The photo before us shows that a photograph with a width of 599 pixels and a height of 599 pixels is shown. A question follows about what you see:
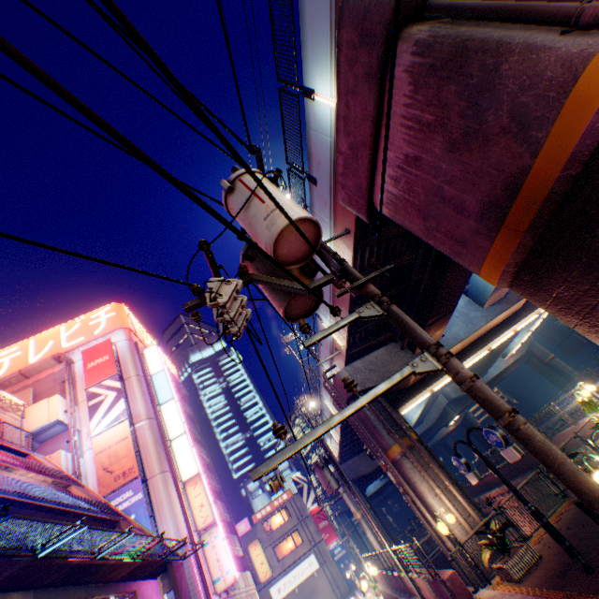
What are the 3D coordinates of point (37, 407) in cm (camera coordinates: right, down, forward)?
(-1931, 798, 2211)

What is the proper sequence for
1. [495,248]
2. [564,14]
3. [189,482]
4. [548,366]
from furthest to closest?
[548,366], [189,482], [495,248], [564,14]

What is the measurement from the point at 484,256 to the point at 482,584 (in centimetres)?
1184

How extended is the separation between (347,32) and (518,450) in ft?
31.0

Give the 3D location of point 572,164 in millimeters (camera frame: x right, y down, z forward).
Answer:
(3204, -1588, 3518)

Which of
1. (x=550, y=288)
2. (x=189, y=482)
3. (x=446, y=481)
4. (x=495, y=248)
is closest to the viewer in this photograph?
(x=550, y=288)

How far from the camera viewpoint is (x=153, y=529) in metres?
19.0

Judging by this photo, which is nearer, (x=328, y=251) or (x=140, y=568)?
(x=328, y=251)

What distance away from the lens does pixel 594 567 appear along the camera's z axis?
6668 mm

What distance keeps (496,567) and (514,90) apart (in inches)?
477

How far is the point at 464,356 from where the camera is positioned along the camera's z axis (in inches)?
676

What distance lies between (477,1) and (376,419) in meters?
14.3

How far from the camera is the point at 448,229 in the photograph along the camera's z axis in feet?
17.7

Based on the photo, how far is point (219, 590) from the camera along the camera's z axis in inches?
715

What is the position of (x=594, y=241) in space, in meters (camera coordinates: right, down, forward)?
(3.63, -0.72, 3.68)

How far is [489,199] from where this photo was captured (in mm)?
4527

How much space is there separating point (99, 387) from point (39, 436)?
4.82 metres

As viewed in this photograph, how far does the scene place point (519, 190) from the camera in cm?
410

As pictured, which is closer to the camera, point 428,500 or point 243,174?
point 243,174

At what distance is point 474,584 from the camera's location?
9930 millimetres

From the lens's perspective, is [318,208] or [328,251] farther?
[318,208]

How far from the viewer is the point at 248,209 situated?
13.6 ft

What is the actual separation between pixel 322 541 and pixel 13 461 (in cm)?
3698
